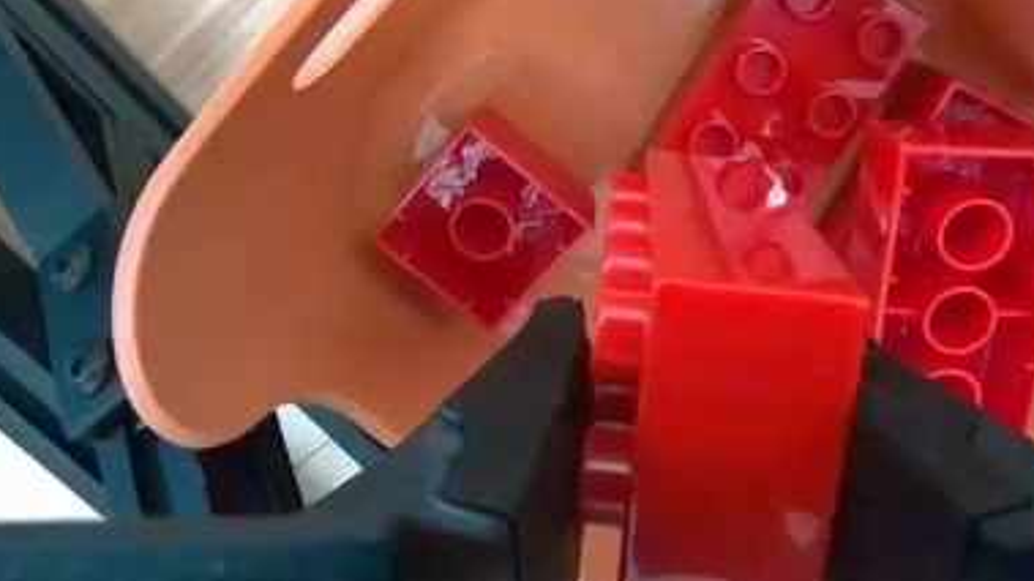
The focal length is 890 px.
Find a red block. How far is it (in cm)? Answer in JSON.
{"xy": [732, 315], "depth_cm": 7.5}
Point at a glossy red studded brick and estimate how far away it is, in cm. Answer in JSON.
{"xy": [817, 42], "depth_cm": 16.2}
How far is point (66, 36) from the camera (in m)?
0.17
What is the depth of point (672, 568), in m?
0.08
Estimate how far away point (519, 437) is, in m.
0.07
